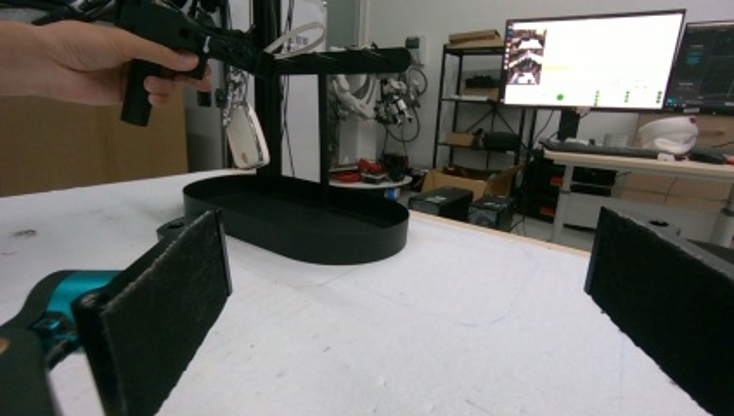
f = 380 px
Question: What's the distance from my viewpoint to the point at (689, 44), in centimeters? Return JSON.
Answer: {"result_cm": 138.1}

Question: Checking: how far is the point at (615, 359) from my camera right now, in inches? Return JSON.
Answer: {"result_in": 9.0}

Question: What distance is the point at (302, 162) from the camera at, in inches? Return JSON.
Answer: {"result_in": 99.9}

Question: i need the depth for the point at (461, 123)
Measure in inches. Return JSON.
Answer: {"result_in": 136.7}

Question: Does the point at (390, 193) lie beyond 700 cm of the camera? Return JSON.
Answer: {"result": false}

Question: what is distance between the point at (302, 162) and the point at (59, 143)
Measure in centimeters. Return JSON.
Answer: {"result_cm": 129.0}

